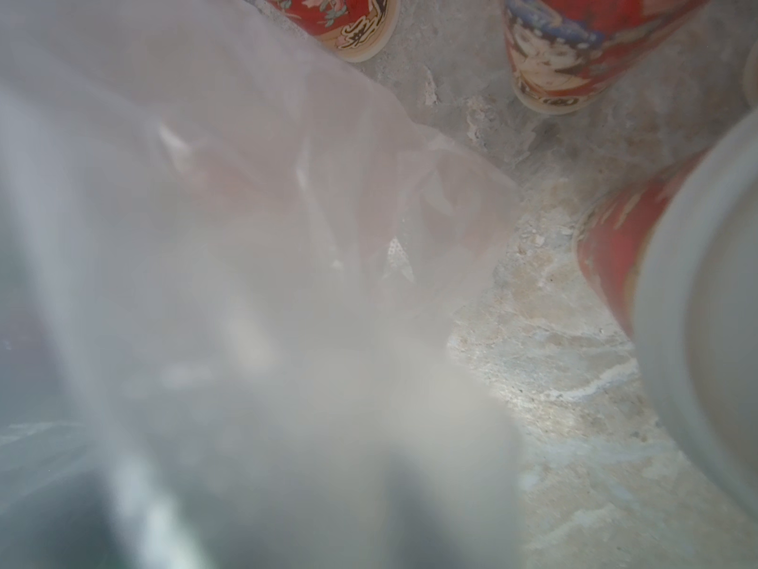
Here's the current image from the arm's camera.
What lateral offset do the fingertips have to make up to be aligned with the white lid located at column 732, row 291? Right 61 millimeters.
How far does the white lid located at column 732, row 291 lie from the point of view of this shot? 51 millimeters.
